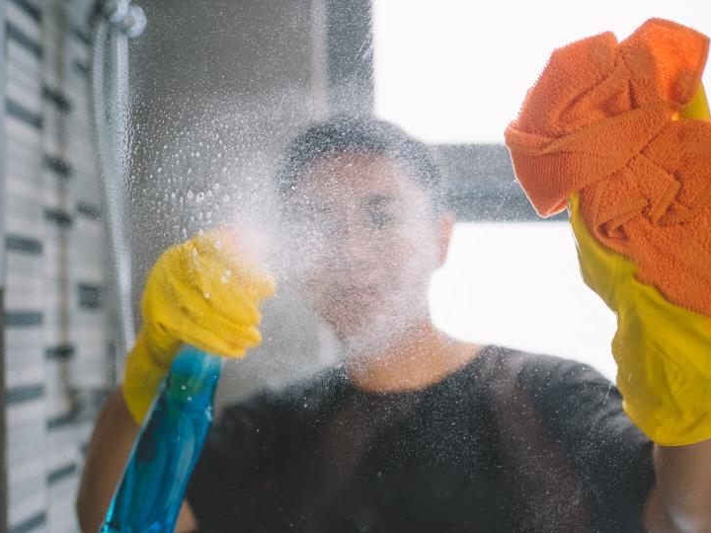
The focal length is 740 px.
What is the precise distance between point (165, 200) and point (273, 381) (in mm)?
196

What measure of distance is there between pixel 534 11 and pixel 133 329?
48cm

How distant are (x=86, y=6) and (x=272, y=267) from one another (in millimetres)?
301

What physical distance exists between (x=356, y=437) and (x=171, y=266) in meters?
0.23

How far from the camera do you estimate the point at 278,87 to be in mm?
700

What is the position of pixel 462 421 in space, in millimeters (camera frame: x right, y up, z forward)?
(98, -143, 676)

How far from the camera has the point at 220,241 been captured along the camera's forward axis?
0.69 m

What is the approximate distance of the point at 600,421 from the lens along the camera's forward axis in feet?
2.21

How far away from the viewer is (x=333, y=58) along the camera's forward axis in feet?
2.30

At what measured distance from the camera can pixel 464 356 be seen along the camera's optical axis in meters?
0.68

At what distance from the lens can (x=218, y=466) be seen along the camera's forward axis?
2.24 ft

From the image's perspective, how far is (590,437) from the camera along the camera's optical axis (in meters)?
0.67

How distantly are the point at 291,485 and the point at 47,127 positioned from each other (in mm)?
402

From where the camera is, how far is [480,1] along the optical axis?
2.29ft

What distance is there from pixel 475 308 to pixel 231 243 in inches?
9.2

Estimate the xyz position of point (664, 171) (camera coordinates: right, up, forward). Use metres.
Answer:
(0.27, 0.08, 0.65)

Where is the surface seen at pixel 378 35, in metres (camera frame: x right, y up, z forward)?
(0.02, 0.22, 0.70)

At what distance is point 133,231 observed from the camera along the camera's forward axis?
0.69 metres
